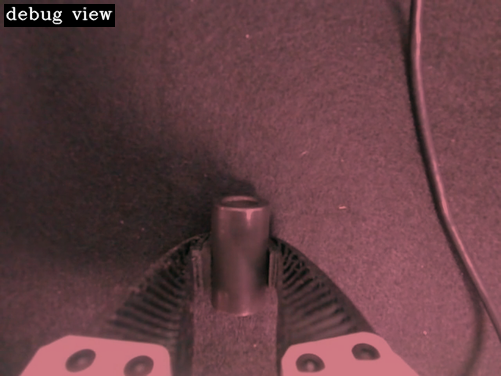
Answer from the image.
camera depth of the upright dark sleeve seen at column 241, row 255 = 4.2 inches
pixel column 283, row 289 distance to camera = 3.8 inches
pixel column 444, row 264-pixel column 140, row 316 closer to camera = pixel column 140, row 316
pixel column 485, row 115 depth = 4.9 inches
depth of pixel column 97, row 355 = 2.8 inches
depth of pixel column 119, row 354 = 2.8 inches
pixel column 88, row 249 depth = 4.9 inches
